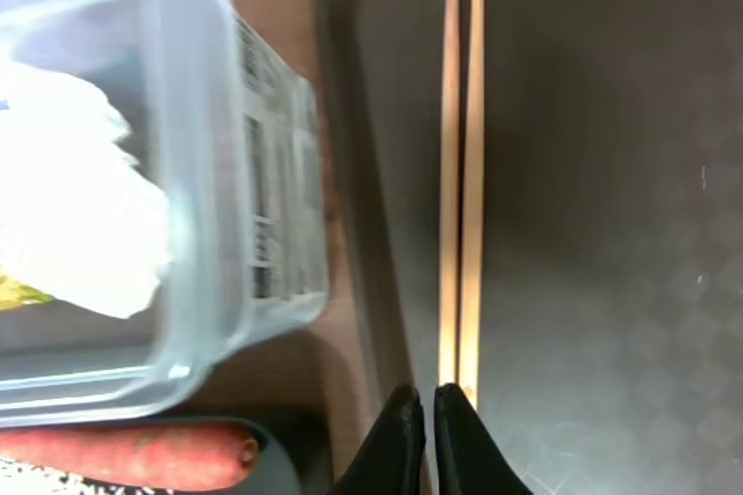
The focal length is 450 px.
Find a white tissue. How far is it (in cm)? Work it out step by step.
Position in the image: (74, 211)
Edge pixels: (77, 79), (77, 304)
Apparent size = 304 - 79 = 225 px
Physical size ≈ 9.6 cm
Depth = focal length × physical size / apparent size = 450 × 9.6 / 225 = 19.2 cm
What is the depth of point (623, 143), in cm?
17.1
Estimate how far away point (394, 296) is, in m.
0.183
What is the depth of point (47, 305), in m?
0.209
